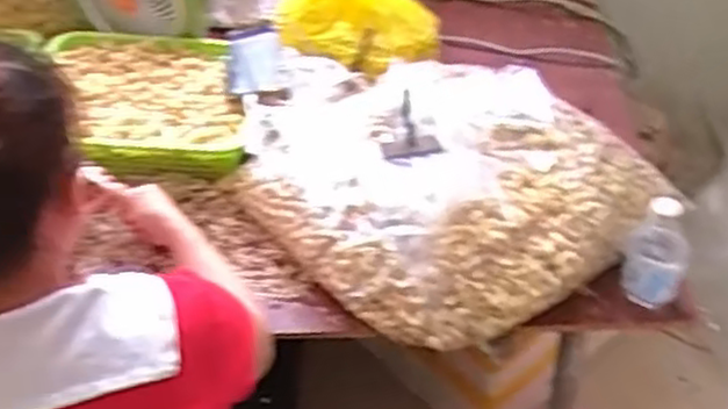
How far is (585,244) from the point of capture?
0.959m

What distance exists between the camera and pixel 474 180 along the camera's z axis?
3.315 feet

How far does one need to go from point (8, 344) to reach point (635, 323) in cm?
66.9

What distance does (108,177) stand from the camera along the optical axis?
1.069 metres

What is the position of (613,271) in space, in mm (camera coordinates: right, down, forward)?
(306, 82, 1000)

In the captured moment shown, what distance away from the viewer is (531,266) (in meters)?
0.954

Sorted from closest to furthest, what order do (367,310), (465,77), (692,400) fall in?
(367,310)
(465,77)
(692,400)

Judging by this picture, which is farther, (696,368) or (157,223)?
(696,368)

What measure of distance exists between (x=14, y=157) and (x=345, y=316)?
0.459 m

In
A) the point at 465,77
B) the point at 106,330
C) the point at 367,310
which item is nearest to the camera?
the point at 106,330

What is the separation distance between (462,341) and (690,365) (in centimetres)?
72.5

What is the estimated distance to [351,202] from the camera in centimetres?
102.8

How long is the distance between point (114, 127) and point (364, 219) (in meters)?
0.364

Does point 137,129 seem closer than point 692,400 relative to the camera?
Yes

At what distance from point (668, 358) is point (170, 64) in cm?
100.4

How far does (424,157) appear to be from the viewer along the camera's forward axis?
1019mm

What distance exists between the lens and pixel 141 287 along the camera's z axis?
713 millimetres

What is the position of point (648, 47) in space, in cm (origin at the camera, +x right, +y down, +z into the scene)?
(54.9, -30.4, 155.9)

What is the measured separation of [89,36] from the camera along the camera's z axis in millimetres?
1172

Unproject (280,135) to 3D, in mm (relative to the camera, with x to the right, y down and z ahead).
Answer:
(-107, -90, 1099)

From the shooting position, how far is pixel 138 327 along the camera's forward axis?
69.2 cm

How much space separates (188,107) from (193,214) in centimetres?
14.9

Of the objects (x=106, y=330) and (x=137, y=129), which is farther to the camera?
(x=137, y=129)
